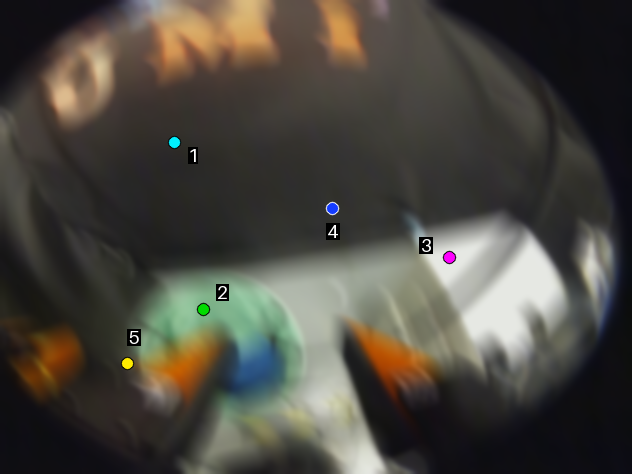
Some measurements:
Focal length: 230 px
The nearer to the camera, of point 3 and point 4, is point 3.
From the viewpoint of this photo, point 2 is 53.7 centimetres away.
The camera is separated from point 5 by 57.2 centimetres.
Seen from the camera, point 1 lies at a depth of 54.0 centimetres.
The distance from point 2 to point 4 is 69.9 centimetres.
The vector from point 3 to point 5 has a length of 132.3 centimetres.
